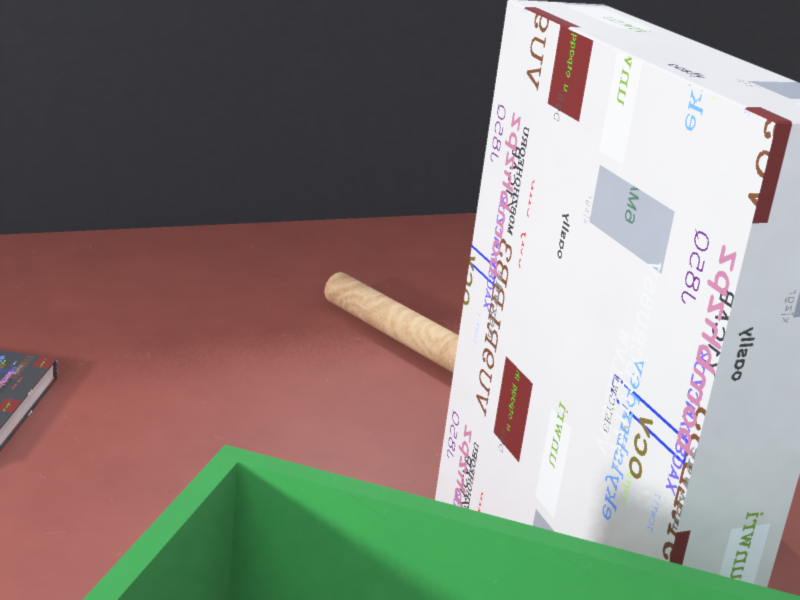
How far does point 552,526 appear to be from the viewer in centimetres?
54.5

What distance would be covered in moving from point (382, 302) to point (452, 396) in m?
0.247

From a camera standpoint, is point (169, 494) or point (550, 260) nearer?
point (550, 260)

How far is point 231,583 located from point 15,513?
0.891 ft

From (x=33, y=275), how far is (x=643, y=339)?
584mm

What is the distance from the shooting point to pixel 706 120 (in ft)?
1.393

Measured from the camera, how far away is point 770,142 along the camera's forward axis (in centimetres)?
39.3

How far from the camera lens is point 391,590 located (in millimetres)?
385

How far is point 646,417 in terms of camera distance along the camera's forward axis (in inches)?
18.47

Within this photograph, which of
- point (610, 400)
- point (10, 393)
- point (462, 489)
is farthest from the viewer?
point (10, 393)

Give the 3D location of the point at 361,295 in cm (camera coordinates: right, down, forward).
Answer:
(-2.9, -0.3, 89.2)

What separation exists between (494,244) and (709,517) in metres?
0.185

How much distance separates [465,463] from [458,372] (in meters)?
0.048

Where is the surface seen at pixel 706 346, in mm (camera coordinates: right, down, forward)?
(111, 17, 431)

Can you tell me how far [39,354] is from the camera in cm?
79.7

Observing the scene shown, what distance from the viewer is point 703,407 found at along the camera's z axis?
434mm

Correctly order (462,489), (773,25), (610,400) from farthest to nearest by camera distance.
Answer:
(773,25), (462,489), (610,400)

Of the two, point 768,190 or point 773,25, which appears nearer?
point 768,190

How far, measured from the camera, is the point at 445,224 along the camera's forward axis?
1.126 m

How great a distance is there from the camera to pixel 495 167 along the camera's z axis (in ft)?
1.906

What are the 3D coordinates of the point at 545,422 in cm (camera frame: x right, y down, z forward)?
(6.7, 5.6, 54.6)

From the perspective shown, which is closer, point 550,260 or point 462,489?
point 550,260

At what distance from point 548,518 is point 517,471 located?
1.34 inches
